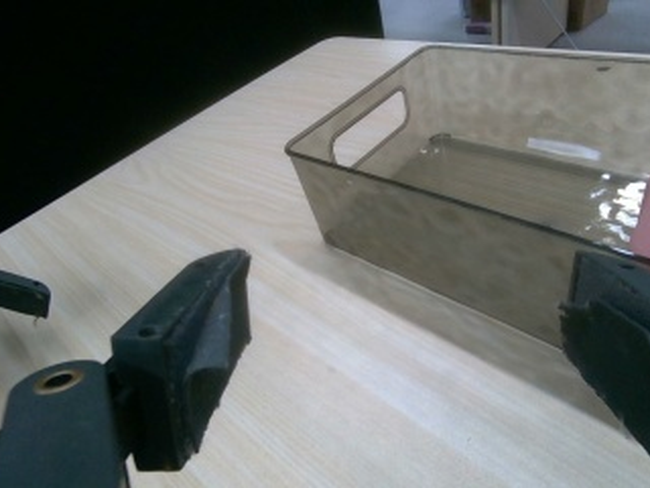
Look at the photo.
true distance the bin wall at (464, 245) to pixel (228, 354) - 14.2 centimetres
